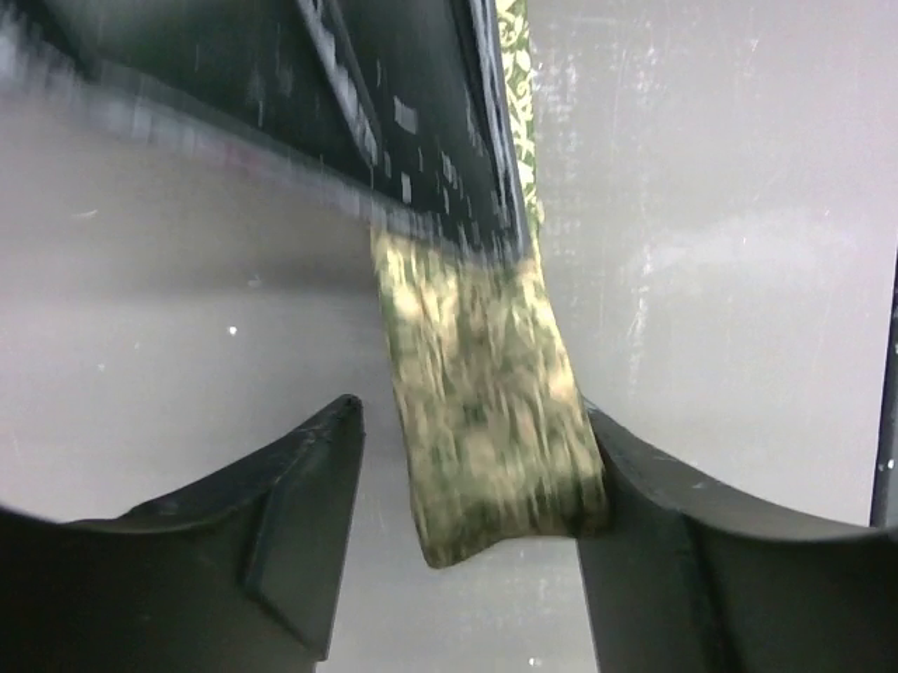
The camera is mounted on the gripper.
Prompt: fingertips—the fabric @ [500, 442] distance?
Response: 0.047 m

